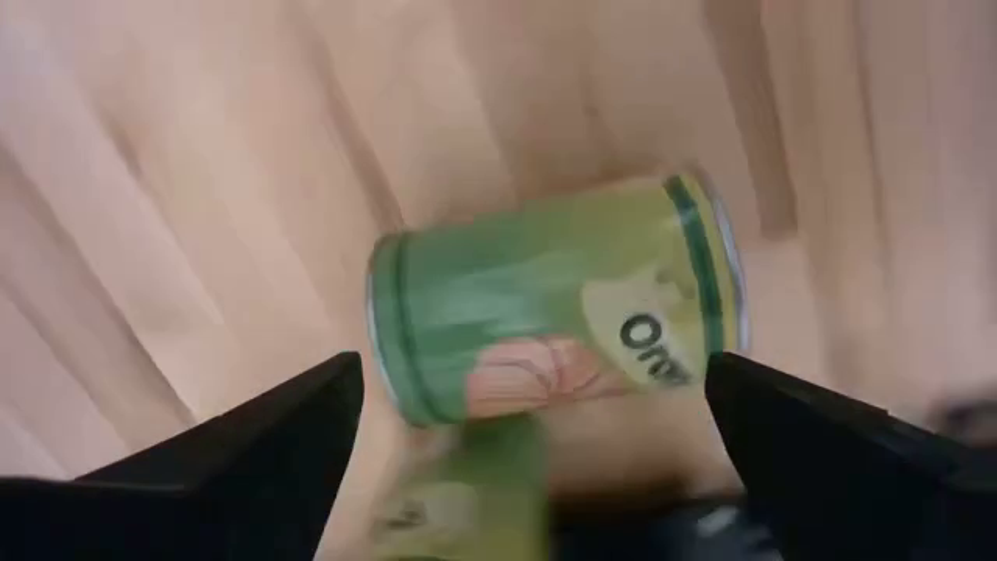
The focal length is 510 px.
Operator: Can you estimate how wide the green can at pixel (546,304) actually is? No need to be exact. Use a full sentence.
Robot: From the image, the width of the green can at pixel (546,304) is estimated at 2 inches.
Operator: What is the true length of the green can at pixel (546,304), not its size in pixels? No need to be exact. Use a full sentence.
Robot: Judging from the image, the green can at pixel (546,304) is about 4 inches long.
